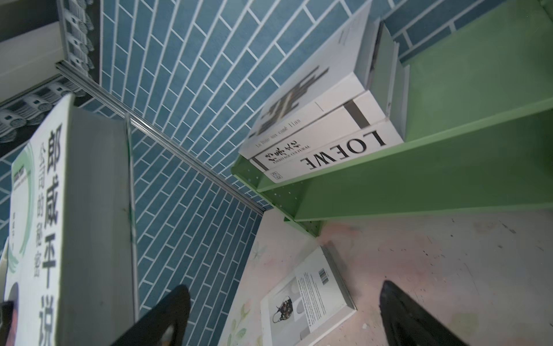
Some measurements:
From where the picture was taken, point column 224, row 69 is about 54 centimetres away.
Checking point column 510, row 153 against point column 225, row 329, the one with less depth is point column 510, row 153.
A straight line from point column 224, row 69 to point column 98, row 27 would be 38 centimetres long.
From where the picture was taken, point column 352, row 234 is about 56 centimetres away.
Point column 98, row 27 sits 56 centimetres from the camera.
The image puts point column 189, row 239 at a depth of 82 centimetres.
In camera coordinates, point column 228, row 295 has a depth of 86 centimetres.
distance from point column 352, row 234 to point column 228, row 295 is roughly 62 centimetres
